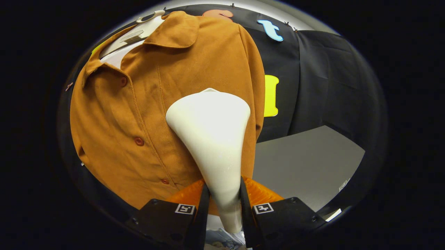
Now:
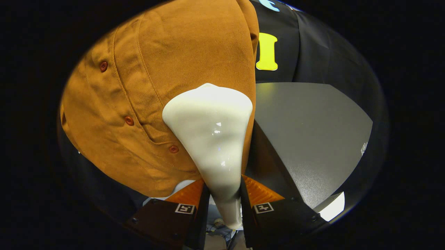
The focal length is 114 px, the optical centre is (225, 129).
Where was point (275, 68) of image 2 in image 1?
[276, 113]
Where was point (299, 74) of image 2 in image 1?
[298, 114]
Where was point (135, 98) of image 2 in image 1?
[173, 171]
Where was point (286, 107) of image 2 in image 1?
[277, 169]
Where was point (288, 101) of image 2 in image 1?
[280, 163]
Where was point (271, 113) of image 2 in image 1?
[265, 177]
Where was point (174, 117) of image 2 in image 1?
moved
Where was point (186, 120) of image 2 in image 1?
moved
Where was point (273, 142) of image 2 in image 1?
hidden
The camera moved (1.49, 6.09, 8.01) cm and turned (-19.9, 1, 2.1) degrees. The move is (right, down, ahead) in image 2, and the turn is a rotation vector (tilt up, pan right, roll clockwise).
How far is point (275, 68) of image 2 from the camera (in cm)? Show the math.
Match in image 1: (276, 113)
Lens distortion: too large to triangulate
Depth by eye ≈ 59.7 cm
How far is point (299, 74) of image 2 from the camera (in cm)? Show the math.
Match in image 1: (298, 114)
Lens distortion: too large to triangulate
Depth by eye ≈ 66.9 cm
